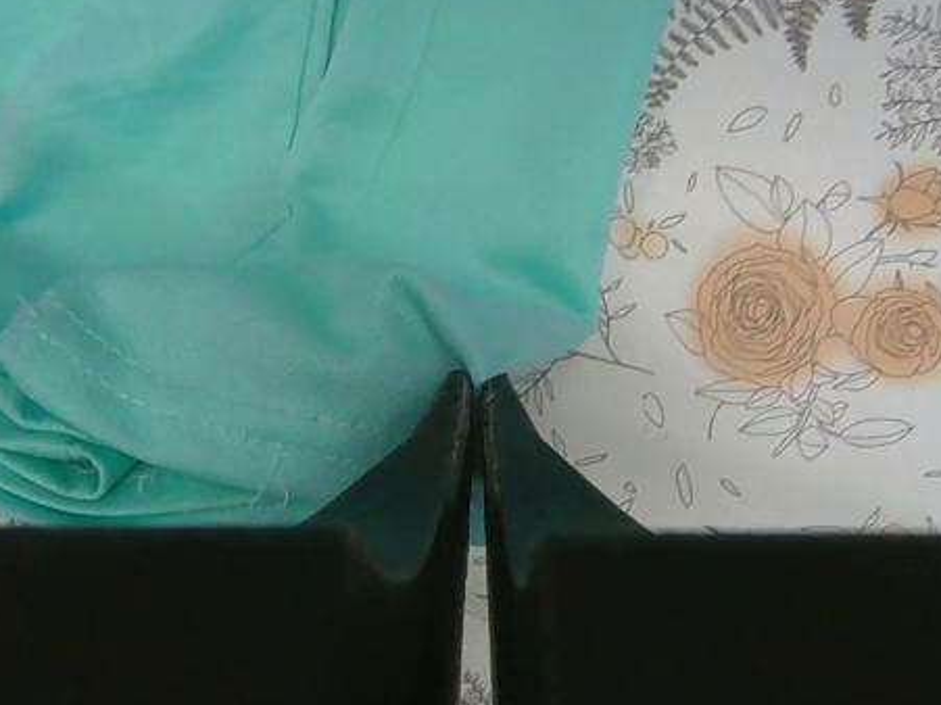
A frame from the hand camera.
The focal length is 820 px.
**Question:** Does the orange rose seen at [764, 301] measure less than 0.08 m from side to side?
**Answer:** yes

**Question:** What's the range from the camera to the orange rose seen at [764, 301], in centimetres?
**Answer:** 24

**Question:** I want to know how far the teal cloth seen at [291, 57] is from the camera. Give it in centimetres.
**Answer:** 24

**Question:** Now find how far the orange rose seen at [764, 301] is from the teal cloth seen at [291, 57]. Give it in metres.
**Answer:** 0.16

